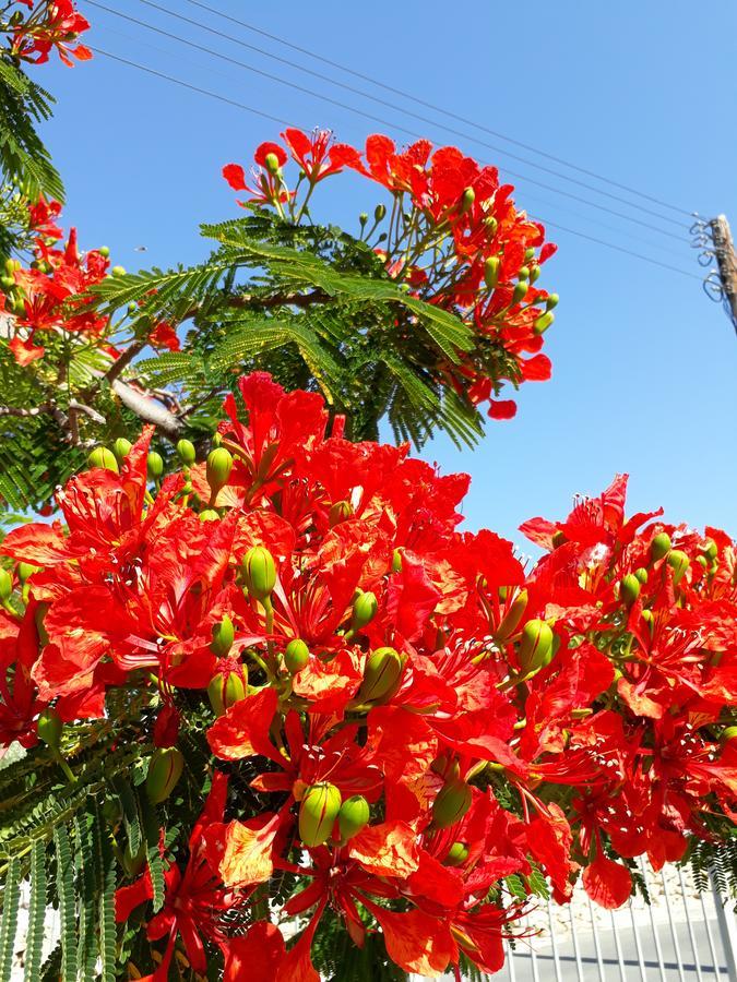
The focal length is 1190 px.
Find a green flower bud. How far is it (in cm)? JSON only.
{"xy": [319, 813], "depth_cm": 45.9}
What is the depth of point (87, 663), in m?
0.486
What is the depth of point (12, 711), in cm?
51.8
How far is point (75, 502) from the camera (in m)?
0.545
